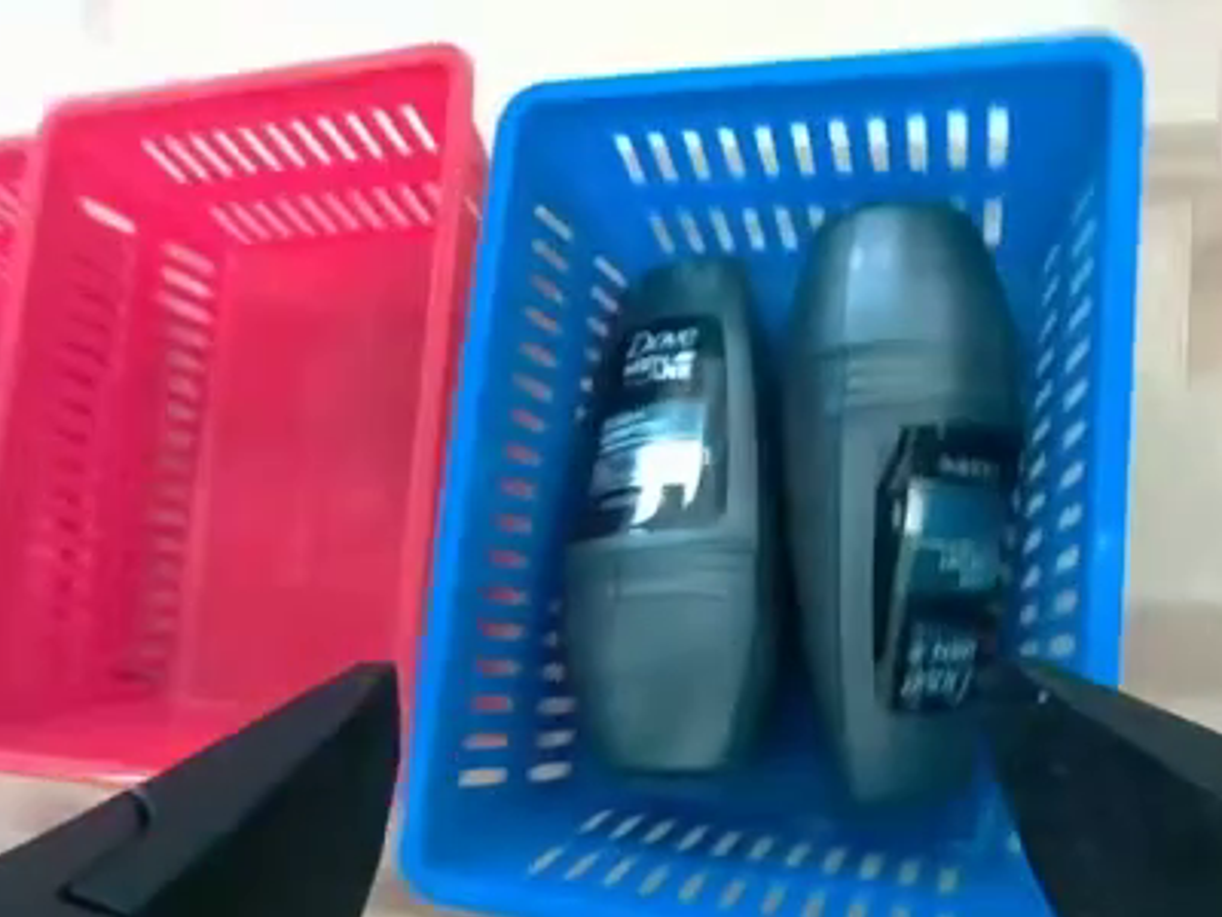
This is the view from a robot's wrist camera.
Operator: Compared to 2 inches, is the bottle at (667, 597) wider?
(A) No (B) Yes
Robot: A
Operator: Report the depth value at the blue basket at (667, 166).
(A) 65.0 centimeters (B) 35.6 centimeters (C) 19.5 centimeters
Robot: C
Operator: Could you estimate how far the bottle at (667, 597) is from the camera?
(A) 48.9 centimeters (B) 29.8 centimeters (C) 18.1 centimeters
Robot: C
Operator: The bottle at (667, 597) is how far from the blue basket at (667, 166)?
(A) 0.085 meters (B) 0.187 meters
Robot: A
